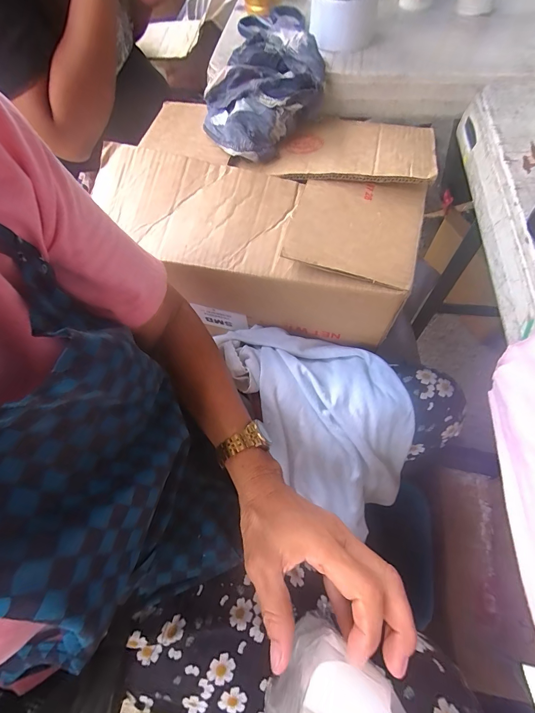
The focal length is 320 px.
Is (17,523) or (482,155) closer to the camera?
(17,523)

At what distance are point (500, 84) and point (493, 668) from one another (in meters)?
0.812

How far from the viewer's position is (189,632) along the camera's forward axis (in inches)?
10.76

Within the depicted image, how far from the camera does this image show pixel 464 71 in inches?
15.65

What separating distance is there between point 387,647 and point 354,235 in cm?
32.5

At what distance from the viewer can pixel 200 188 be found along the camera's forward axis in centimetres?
37.0

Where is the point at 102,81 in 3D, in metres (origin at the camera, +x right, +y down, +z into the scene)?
(-0.282, -0.471, 0.554)

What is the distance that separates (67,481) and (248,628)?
0.694 feet

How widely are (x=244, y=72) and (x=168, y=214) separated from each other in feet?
0.642

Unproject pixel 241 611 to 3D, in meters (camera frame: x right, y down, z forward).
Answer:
(-0.023, 0.224, 0.284)

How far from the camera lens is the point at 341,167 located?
36.6 cm

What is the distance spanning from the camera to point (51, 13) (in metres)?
0.488

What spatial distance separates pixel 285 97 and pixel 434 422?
0.409 m

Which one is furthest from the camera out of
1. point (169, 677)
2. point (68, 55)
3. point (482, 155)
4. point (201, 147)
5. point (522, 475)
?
point (68, 55)

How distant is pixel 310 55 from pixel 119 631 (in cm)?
63.8

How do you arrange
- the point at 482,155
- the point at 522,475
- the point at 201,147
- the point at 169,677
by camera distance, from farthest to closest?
the point at 201,147
the point at 482,155
the point at 169,677
the point at 522,475

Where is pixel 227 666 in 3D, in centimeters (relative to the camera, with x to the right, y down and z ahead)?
(-3.3, 25.6, 26.7)

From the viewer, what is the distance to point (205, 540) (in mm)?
285

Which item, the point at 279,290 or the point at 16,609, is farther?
the point at 279,290

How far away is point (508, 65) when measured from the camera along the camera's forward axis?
1.272 feet

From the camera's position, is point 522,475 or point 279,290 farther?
point 279,290

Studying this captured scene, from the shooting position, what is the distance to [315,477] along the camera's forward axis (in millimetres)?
349

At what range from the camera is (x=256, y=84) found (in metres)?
0.377
